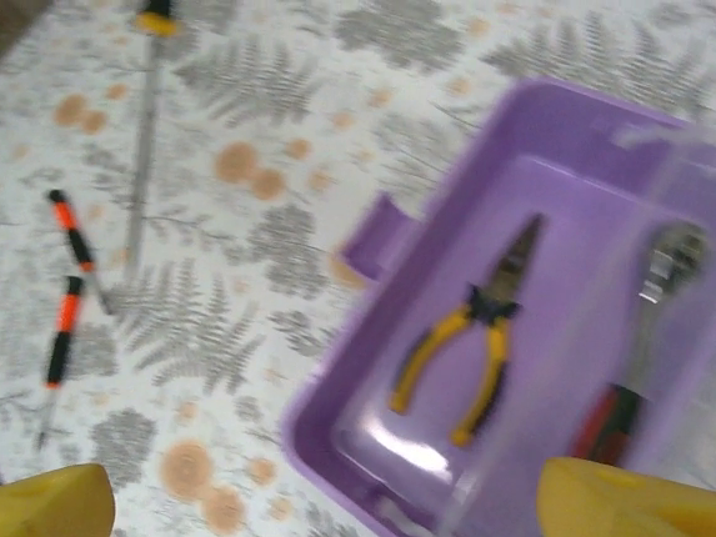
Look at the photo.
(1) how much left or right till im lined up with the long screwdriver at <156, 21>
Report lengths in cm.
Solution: 7.3 left
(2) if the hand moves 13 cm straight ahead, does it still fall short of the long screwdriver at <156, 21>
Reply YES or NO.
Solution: YES
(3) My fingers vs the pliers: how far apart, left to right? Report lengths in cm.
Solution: 10.9 right
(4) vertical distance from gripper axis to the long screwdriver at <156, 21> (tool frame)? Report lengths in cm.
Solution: 9.3 up
